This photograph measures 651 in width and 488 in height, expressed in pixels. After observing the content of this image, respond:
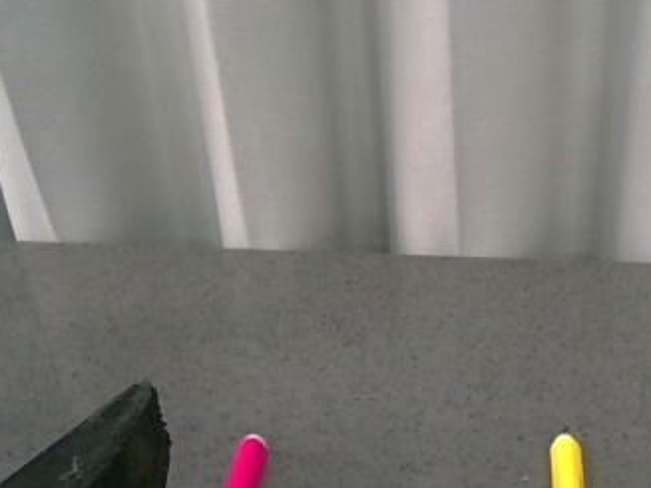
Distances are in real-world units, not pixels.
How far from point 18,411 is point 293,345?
0.171 m

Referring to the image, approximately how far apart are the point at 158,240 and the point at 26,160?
0.396 ft

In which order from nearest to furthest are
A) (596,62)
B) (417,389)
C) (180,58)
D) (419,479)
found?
(419,479) → (417,389) → (596,62) → (180,58)

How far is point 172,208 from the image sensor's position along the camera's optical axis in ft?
2.092

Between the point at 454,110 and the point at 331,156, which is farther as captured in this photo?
the point at 331,156

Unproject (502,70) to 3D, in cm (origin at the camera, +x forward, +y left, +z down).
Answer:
(50.0, -13.0, -12.6)

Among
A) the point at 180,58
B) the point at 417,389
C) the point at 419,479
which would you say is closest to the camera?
the point at 419,479

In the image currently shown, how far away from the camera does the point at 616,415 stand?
400 mm

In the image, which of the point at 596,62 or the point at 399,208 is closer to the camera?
the point at 596,62

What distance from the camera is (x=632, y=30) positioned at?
18.57 inches

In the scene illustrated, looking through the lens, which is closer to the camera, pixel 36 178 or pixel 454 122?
pixel 454 122

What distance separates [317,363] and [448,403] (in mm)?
93

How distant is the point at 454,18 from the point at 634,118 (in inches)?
6.05

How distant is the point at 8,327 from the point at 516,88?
15.87 inches

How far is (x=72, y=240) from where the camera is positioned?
0.636 m

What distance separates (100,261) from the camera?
1.975 ft

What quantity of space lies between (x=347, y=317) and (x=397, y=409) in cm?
9.7

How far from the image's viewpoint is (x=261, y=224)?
59.7cm

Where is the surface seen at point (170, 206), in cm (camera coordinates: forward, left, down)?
(63.7, 12.8, -3.3)

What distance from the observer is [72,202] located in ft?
2.041

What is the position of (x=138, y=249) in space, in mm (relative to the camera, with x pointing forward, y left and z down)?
(612, 148, 4)

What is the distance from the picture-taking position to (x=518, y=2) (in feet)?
1.564

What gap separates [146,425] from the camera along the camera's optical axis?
0.096m
